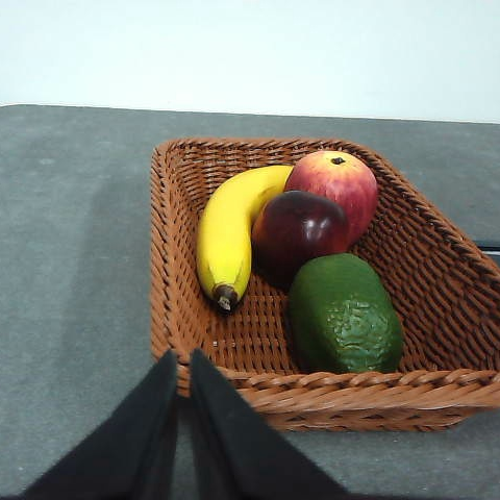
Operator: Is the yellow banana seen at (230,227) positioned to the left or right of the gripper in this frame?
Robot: right
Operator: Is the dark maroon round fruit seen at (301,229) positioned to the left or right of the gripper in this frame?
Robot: right
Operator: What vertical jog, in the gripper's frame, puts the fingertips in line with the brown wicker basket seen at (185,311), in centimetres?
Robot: down: 4.5
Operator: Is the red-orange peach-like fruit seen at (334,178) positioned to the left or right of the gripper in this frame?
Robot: right
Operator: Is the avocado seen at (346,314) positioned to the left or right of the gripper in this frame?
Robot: right
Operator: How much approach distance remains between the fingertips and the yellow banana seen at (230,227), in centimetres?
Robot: 19.8
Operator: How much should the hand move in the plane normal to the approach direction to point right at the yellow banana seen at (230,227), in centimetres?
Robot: right: 3.1, then down: 2.6
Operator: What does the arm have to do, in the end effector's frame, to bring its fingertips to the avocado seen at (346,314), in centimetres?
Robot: right: 7.9, then down: 4.1, then forward: 10.4
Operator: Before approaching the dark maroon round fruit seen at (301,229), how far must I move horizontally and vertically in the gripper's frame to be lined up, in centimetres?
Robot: right: 7.3, then down: 2.1
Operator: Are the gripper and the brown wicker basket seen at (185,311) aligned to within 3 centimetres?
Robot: No
